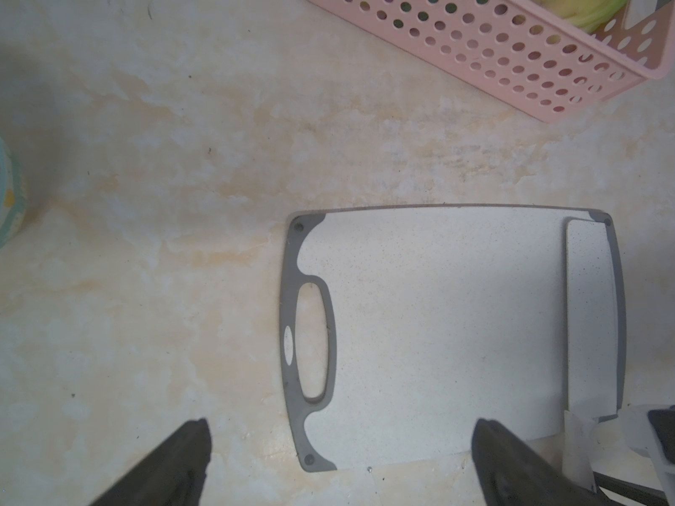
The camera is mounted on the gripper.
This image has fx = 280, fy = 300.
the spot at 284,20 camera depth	23.6 centimeters
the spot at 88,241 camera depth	19.7 centimeters
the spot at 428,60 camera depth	25.7 centimeters
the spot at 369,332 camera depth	23.8 centimeters
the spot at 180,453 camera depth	7.3 centimeters
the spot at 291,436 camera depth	22.2 centimeters
